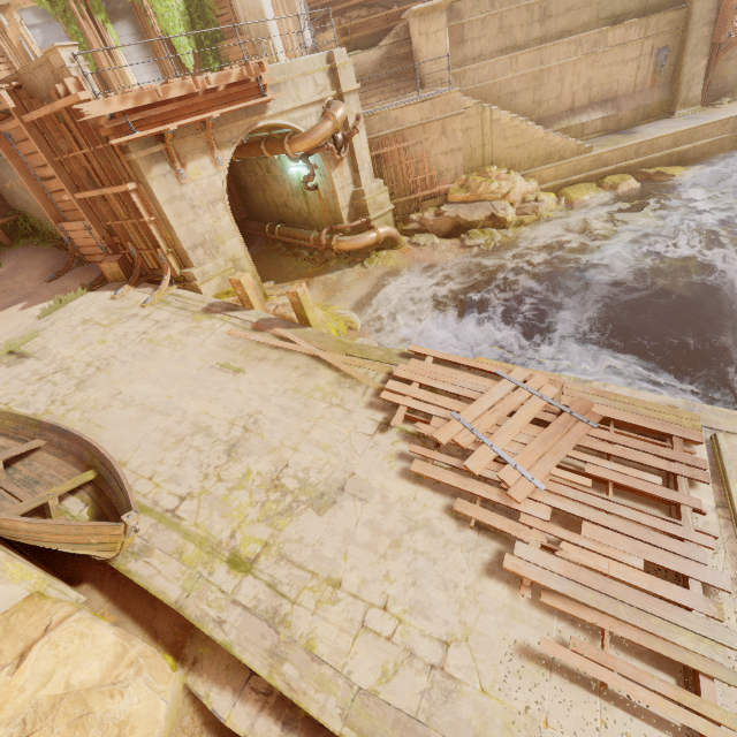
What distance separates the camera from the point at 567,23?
48.4 feet

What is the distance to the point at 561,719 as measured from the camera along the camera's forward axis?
12.8 feet

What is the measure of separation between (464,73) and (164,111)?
12343mm

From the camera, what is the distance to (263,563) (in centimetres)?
523

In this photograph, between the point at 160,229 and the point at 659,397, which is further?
the point at 160,229

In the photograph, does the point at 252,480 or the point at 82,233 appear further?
the point at 82,233

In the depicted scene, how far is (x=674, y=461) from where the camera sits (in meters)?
5.82

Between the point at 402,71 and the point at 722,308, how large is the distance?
14422 mm

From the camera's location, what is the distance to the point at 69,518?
578 cm

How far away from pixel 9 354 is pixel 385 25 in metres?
21.0

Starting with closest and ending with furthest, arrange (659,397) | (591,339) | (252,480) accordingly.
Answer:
(252,480), (659,397), (591,339)

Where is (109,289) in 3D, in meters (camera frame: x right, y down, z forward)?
(-7.80, -2.38, 11.12)

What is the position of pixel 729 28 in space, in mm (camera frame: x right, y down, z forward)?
(14489, -13657, 14789)

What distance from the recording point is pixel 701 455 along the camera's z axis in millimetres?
5980

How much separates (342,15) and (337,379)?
2249 cm

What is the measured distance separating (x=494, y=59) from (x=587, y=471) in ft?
55.6

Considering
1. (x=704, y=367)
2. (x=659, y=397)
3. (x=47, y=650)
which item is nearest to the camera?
(x=47, y=650)

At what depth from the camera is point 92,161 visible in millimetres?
9633

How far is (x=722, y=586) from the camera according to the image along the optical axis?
4535 mm

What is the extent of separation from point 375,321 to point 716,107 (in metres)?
18.6

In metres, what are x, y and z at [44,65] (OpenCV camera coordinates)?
(-7.50, -7.02, 8.52)

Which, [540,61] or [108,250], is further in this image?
[540,61]

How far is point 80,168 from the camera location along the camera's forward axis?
9836mm
